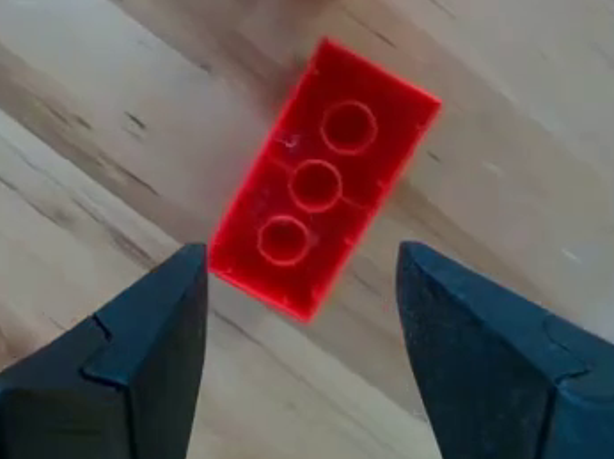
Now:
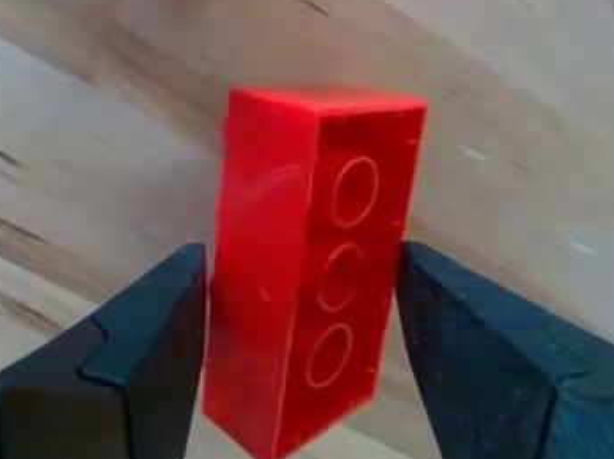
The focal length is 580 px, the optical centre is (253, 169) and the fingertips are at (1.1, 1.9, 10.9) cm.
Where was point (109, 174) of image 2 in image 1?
[210, 143]
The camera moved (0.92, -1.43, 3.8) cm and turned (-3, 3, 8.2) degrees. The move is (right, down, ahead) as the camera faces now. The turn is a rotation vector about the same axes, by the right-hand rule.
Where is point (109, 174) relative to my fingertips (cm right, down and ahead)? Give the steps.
In image 1: (210, 143)
Lens distortion: small
Corrected for the turn = (210, 143) rotated by (3, -3, -8.2) degrees = (174, 121)
Disparity in x = 174 - 109 = 65 px
Pixels from centre = 174 - 253 = -79 px
Depth = (focal length · move right - pixels from centre · move ahead) / disparity = (580 · 0.92 - (-79) · 3.8) / 65 = (533.6 - (-300.2)) / 65 = 833.8 / 65 = 12.8 cm
Right of the camera = (x - centre x) · depth / focal length = (109 - 253) · 12.8 / 580 = -3.2 cm
Down from the camera = (y - centre y) · depth / focal length = (174 - 169) · 12.8 / 580 = 0.1 cm
Offset = (right, down, depth) - fingertips = (-3.2, 0.1, 12.8) - (1.1, 1.9, 10.9) = (-4.3, -1.8, 1.9) cm
Is that point where the fingertips would close? no
